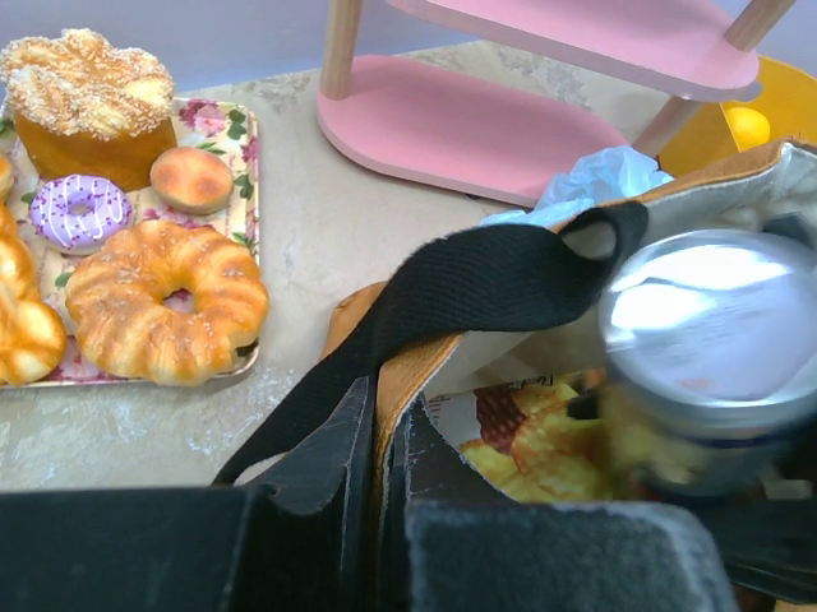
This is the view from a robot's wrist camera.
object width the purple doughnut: 6.5cm
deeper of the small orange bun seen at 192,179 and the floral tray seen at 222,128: the floral tray
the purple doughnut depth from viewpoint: 38.3cm
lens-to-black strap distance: 11.9cm
